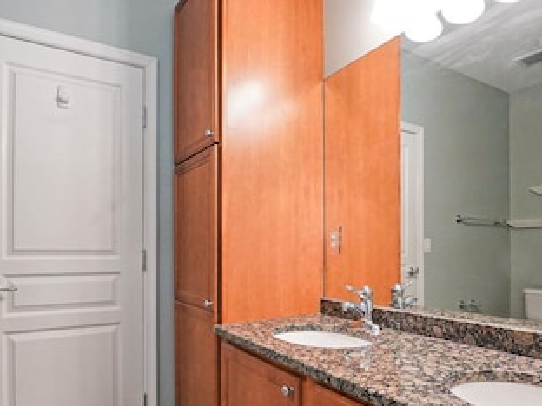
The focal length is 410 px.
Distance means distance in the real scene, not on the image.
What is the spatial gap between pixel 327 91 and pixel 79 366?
5.94 feet

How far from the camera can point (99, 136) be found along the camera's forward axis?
7.05 ft

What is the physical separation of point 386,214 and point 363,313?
424 mm

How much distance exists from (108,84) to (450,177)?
172 centimetres

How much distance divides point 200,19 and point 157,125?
58 centimetres

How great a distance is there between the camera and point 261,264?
70.1 inches

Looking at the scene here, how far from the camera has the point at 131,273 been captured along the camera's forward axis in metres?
2.13

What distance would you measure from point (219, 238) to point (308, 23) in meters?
1.15

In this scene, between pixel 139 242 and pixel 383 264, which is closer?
pixel 383 264

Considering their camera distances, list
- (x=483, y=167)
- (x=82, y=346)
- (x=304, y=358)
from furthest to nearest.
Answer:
(x=82, y=346)
(x=483, y=167)
(x=304, y=358)

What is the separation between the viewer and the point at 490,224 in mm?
1280

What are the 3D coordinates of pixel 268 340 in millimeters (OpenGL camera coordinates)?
(-4, -475, -1332)

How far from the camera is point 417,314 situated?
1418mm

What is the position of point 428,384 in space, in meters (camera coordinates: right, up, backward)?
(0.36, -0.42, -0.85)

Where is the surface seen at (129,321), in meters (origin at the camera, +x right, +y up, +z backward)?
(-0.72, -0.63, -2.10)

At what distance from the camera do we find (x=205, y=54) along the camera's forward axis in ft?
6.38

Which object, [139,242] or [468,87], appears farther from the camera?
[139,242]

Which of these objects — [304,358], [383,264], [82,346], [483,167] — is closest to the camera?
[304,358]

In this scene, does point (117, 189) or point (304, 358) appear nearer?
point (304, 358)

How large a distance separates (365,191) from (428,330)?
67cm

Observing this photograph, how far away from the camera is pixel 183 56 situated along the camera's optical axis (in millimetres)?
2222

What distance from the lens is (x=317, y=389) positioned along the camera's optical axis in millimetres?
1023

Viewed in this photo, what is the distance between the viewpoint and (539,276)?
1.13m
